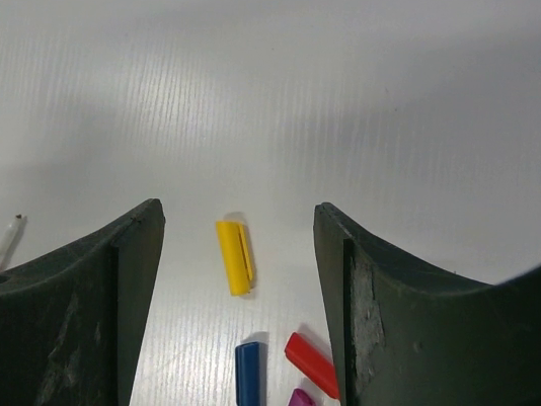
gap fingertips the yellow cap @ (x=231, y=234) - 76 mm
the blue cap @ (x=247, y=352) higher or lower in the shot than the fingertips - lower
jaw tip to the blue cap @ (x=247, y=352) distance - 104 mm
